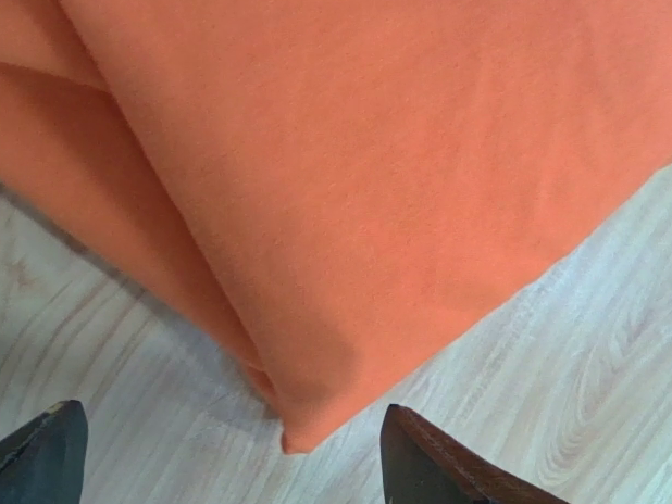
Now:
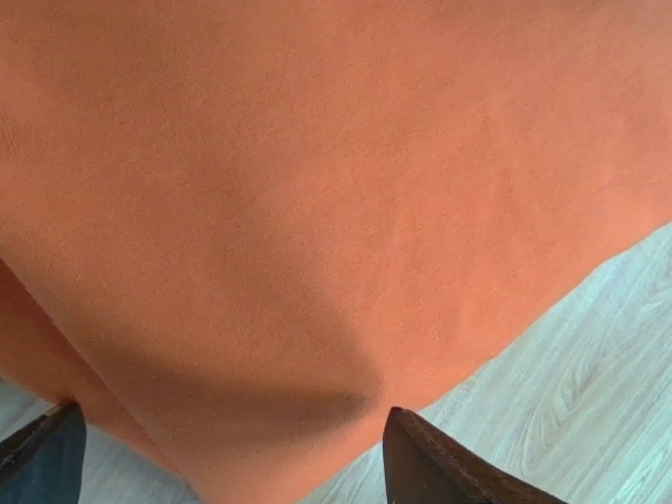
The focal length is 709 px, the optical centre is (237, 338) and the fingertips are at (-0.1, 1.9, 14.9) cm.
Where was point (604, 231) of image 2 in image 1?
out of view
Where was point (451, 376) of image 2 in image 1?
[526, 267]
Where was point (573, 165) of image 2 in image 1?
[650, 36]
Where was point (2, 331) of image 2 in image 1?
[87, 188]
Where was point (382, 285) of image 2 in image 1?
[464, 147]
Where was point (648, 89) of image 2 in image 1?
out of view
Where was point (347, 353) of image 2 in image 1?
[430, 217]
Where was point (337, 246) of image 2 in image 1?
[423, 100]
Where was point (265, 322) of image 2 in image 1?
[353, 173]
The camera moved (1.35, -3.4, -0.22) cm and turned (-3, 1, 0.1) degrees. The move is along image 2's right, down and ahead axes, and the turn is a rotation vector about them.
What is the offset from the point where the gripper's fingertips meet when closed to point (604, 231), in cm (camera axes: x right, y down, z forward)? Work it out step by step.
In image 1: out of view, so can't triangulate
Depth ≈ 15.6 cm
Right of the camera = (x − centre x) × depth ÷ focal length = (604 − 237) × 15.6 ÷ 709 = 8.1 cm
Down from the camera = (y − centre y) × depth ÷ focal length = (231 − 338) × 15.6 ÷ 709 = -2.4 cm
Offset = (right, down, depth) − fingertips = (8.1, -2.4, 15.6) − (-0.1, 1.9, 14.9) = (8.2, -4.3, 0.7) cm
Between the fingers? no
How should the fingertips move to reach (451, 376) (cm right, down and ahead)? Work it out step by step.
In image 1: (526, 267)
Lens distortion: small
Corrected for the turn = (526, 267) rotated by (3, -1, -0.1) degrees = (513, 229)
Shift in y = 229 − 376 = -147 px
Pixels from centre = 229 − 338 = -109 px
Depth = (focal length × move down − pixels from centre × move ahead) ÷ shift = (709 × (-3.4) − (-109) × (-0.22)) ÷ (-147) = (-2410.6 − 23.98) ÷ (-147) = -2434.58 ÷ (-147) = 16.6 cm
Right of the camera = (x − centre x) × depth ÷ focal length = (451 − 237) × 16.6 ÷ 709 = 5.0 cm
Down from the camera = (y − centre y) × depth ÷ focal length = (376 − 338) × 16.6 ÷ 709 = 0.9 cm
Offset = (right, down, depth) − fingertips = (5.0, 0.9, 16.6) − (-0.1, 1.9, 14.9) = (5.1, -1.0, 1.7) cm
Between the fingers? no
